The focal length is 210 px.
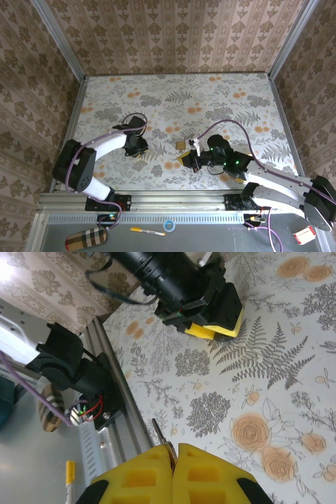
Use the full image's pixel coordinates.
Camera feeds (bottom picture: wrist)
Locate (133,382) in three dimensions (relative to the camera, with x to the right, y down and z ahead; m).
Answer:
(-0.068, 0.009, 0.386)

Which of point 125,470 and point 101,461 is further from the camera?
point 101,461

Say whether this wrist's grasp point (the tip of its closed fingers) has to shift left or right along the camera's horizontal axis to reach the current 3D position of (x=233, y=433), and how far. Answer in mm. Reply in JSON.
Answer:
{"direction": "right", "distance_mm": 73}

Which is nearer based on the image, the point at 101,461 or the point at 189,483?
the point at 189,483

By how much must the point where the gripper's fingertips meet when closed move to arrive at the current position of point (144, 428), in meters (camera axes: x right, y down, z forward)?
(-0.040, 0.042, 0.224)

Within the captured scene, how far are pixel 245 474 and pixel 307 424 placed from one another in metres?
0.174

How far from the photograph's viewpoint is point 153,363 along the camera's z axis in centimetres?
37.8

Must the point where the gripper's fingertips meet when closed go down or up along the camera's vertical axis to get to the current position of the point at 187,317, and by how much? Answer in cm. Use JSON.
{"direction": "up", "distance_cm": 10.6}

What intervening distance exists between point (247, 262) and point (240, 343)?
0.175m

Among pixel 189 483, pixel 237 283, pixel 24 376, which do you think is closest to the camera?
pixel 189 483

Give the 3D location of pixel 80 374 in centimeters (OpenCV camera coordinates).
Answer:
(-15.9, -0.6, 36.6)

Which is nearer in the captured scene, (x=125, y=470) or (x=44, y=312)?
(x=125, y=470)

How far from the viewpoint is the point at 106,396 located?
39.5cm

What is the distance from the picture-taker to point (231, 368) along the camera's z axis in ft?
0.913

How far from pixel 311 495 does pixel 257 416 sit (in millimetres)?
82

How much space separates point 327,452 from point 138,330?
0.392m

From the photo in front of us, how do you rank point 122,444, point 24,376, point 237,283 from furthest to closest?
point 24,376, point 237,283, point 122,444

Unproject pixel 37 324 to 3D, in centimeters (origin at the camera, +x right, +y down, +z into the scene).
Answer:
(-19.7, -8.0, 30.4)

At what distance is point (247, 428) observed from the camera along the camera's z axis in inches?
9.03

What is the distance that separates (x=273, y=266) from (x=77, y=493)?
481 millimetres

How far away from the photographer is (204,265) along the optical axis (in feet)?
0.764

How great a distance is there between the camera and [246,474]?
6.6 centimetres

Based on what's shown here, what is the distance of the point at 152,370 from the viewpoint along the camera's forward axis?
1.213 ft

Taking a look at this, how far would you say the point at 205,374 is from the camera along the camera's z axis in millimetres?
298

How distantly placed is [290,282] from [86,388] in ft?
1.223

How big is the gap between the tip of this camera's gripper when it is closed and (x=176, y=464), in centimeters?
2.2

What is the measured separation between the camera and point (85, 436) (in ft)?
1.280
